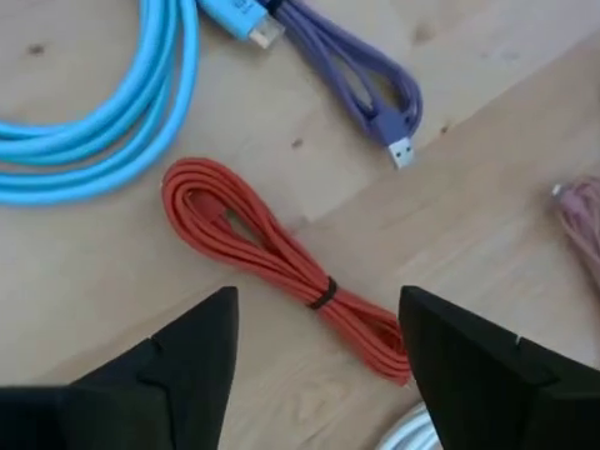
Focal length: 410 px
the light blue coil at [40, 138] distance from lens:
6in.
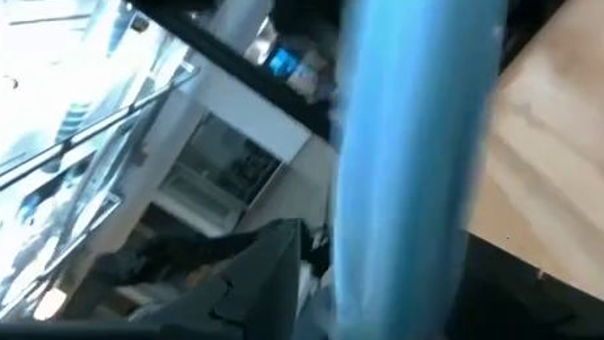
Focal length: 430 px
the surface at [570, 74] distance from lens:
21in.
